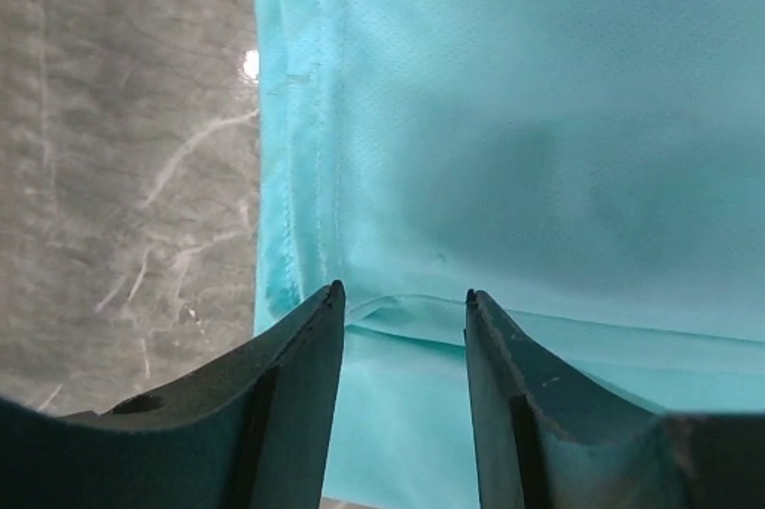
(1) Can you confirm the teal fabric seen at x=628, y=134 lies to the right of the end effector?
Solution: yes
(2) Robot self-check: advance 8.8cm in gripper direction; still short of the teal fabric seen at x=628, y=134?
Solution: no
